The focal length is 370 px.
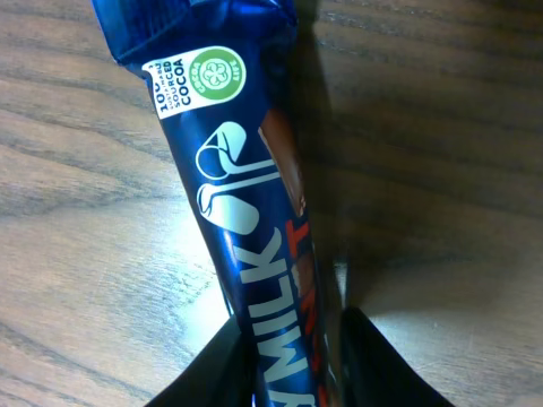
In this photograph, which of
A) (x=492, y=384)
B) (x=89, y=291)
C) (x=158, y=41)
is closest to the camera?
(x=158, y=41)

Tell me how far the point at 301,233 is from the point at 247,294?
0.055 feet

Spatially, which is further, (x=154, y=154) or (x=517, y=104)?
(x=154, y=154)

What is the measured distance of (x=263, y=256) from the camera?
0.239 feet

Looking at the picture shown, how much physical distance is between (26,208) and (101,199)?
2.7 cm

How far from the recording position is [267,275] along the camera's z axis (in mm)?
74

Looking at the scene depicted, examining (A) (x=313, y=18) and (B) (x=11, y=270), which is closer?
(A) (x=313, y=18)

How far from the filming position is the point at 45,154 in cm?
10.8

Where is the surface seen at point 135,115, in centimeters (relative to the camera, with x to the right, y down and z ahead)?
(-3.6, -2.3, 9.8)

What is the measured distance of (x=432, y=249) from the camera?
3.55 inches

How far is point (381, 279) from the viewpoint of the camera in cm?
9.6

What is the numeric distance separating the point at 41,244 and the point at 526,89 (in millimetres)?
139

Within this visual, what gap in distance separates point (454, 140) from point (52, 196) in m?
0.112

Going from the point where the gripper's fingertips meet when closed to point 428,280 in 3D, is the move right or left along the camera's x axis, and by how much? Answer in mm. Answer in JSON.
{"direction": "right", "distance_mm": 35}

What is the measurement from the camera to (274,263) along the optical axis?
7.4 cm

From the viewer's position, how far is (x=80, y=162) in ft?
0.349

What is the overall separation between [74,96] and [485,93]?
10.3 cm

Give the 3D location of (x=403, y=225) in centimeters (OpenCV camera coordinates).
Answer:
(3.3, 0.6, 9.0)

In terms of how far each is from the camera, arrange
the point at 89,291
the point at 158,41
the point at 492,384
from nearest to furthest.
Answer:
the point at 158,41
the point at 492,384
the point at 89,291

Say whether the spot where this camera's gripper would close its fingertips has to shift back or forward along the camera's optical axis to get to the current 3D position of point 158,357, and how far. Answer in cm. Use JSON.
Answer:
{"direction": "forward", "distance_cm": 2.6}

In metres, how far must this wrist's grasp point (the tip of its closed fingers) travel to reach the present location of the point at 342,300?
0.017

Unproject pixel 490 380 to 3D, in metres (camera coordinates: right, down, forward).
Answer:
(0.060, 0.049, 0.097)

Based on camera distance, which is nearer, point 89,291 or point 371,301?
point 371,301

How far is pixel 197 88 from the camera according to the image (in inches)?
2.58

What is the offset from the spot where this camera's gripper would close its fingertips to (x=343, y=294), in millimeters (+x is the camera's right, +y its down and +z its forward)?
(14, -10, 5)

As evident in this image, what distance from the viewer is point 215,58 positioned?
0.212 feet
